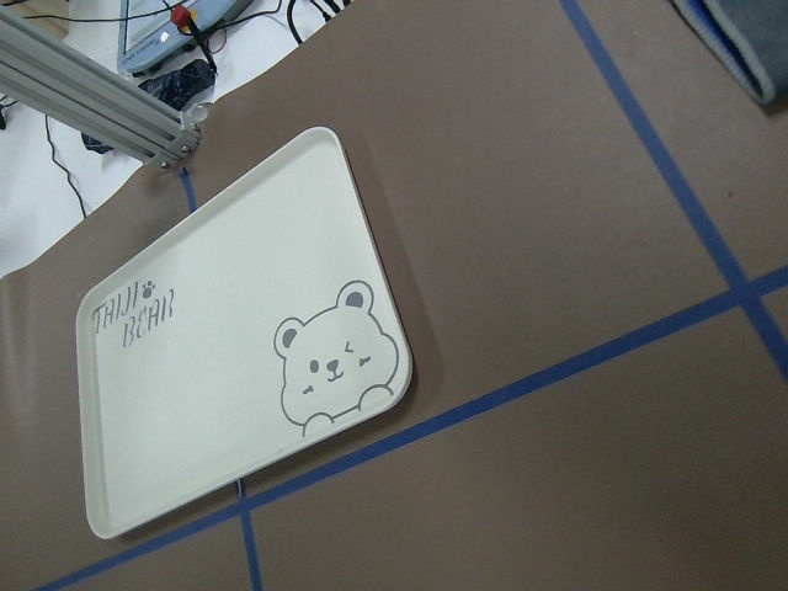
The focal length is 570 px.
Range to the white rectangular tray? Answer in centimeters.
49.6
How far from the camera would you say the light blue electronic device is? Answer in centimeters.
88.4
